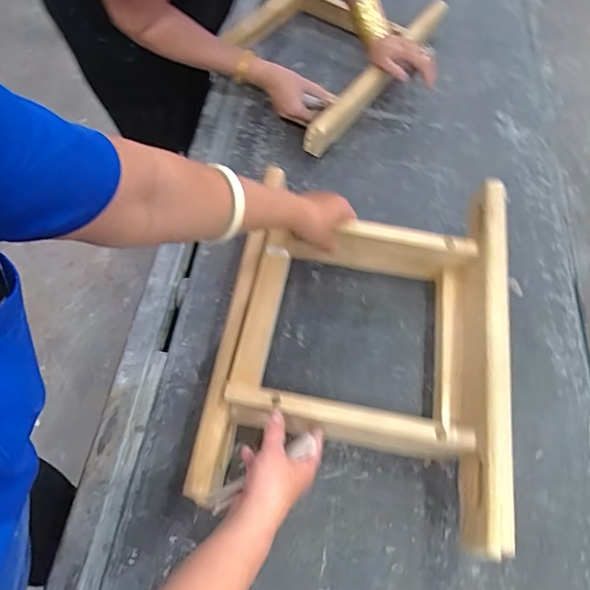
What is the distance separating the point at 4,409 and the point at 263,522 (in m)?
0.236

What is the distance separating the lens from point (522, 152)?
0.901 metres

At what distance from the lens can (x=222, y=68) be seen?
0.892 metres

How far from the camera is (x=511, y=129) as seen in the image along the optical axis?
92.8 centimetres

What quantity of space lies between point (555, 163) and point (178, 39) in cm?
72.0

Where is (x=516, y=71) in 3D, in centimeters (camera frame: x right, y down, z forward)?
(48.0, -48.5, 104.2)

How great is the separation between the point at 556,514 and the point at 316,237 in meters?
0.465

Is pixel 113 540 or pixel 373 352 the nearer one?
pixel 113 540

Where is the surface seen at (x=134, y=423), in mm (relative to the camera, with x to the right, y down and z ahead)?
(-214, 171, 640)

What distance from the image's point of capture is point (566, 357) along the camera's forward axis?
68.4cm

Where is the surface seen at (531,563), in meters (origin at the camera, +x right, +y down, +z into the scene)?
(0.275, 0.313, 0.559)

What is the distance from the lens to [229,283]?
0.747m

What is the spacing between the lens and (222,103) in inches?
39.32

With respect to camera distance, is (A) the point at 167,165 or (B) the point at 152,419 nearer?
(A) the point at 167,165

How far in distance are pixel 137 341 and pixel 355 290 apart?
33.4cm

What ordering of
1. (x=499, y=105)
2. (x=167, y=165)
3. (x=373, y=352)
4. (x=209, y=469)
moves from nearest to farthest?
(x=167, y=165) < (x=209, y=469) < (x=373, y=352) < (x=499, y=105)

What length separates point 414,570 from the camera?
1.813 ft

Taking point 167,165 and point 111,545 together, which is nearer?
point 167,165

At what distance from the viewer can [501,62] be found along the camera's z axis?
40.95 inches

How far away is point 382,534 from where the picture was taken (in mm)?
574

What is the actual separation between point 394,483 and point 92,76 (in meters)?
0.990

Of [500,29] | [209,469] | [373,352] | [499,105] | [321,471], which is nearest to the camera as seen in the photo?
[209,469]

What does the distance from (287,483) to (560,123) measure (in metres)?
0.913
